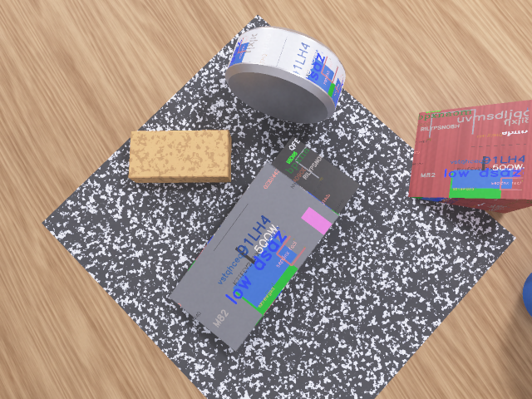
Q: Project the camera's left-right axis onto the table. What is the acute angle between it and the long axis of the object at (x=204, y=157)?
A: 0°
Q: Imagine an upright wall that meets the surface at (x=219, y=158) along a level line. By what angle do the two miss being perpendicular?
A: 0°
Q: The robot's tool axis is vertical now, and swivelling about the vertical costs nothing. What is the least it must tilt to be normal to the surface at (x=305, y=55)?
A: 17°
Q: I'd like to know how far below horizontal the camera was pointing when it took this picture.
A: 80°
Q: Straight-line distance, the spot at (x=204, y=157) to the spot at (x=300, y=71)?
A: 10 cm
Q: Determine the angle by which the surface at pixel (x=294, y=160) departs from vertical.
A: 90°
